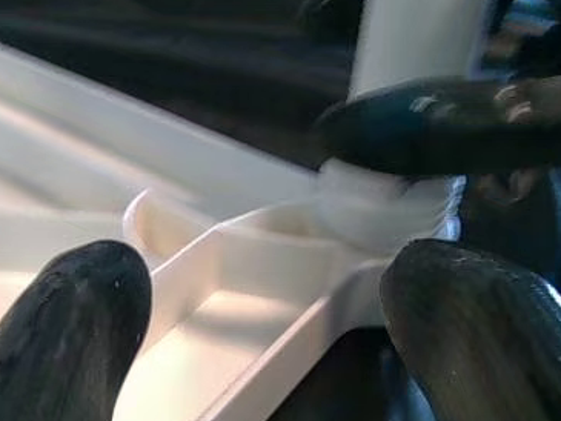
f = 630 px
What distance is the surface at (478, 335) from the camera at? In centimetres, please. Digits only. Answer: 7.7
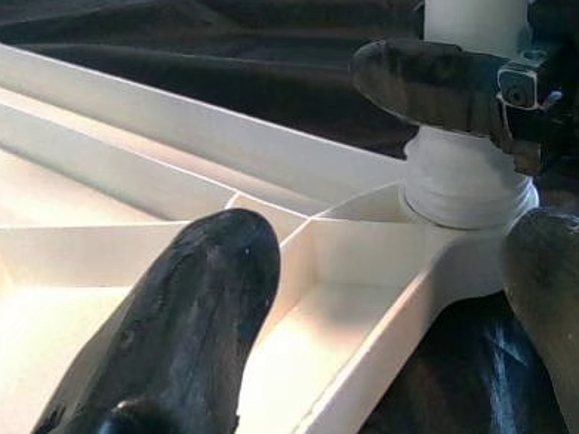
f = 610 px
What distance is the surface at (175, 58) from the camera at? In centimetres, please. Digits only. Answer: 38.8
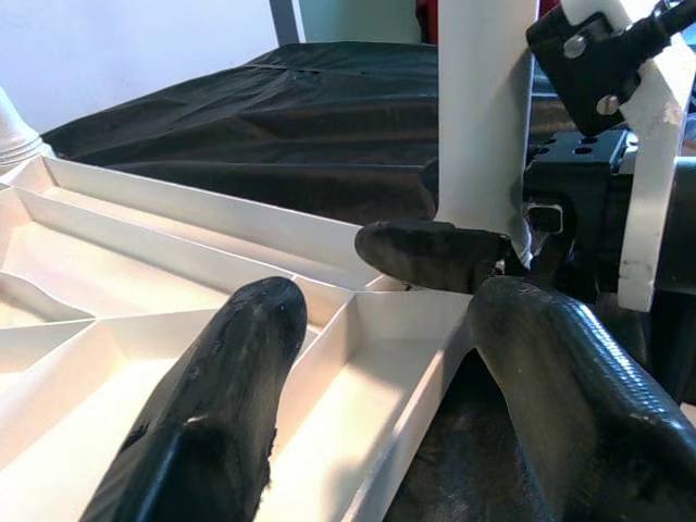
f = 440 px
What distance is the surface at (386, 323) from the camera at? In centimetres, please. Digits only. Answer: 20.7
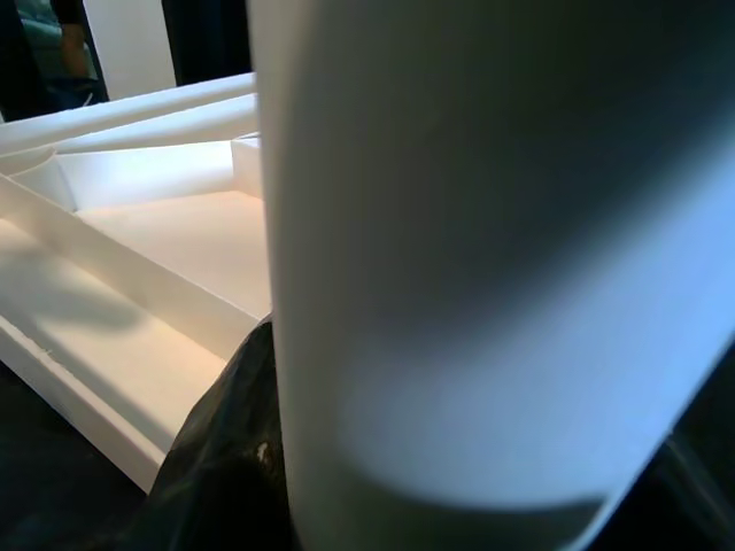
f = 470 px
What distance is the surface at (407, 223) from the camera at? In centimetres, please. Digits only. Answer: 5.0
